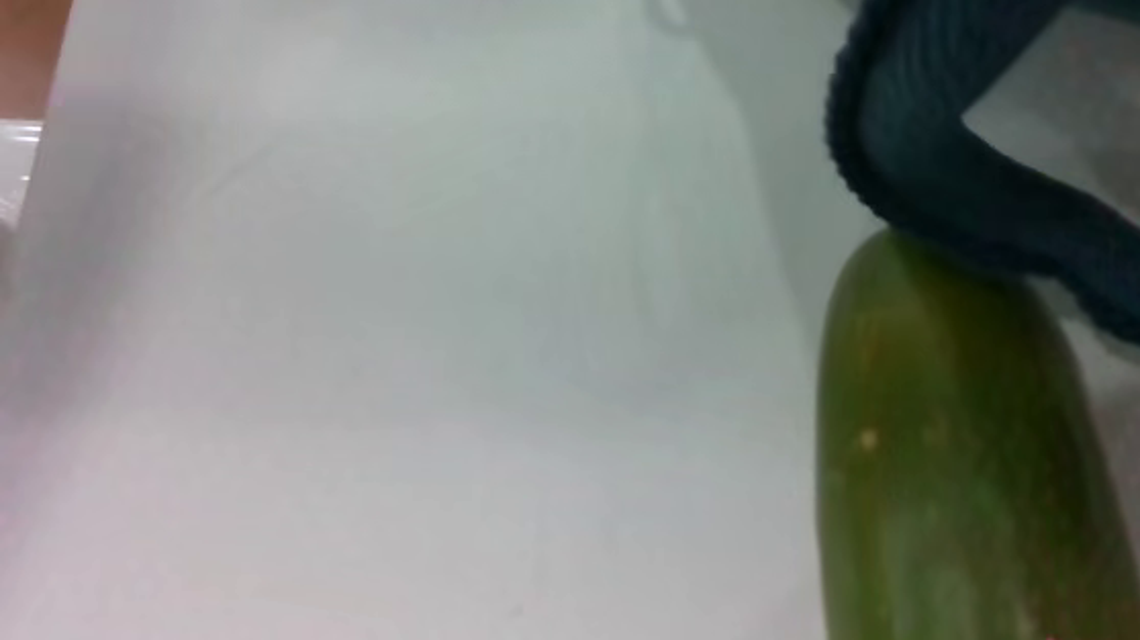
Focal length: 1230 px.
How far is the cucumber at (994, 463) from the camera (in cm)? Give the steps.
True span ≈ 4.2 cm
Edge pixels: (816, 474), (1104, 457)
Span in pixels = √((1104 − 816)² + (474 − 457)²) = 289 px
Depth = focal length × true span ÷ span in pixels = 1230 × 4.2 ÷ 289 = 17.9 cm
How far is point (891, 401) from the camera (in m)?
0.181
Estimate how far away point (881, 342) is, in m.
0.187
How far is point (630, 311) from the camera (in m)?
0.227
